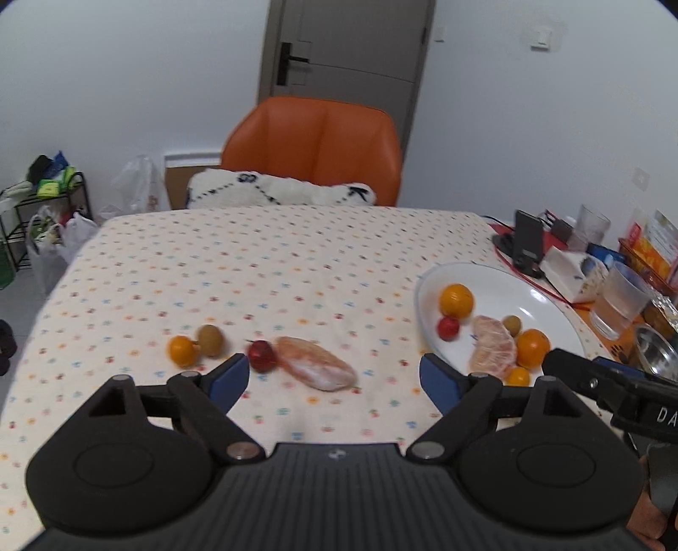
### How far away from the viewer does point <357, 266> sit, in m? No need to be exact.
0.39 meters

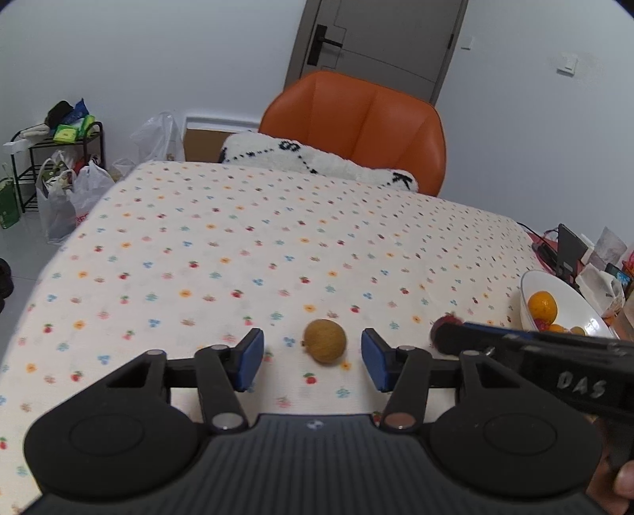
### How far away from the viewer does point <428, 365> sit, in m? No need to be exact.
0.09 meters

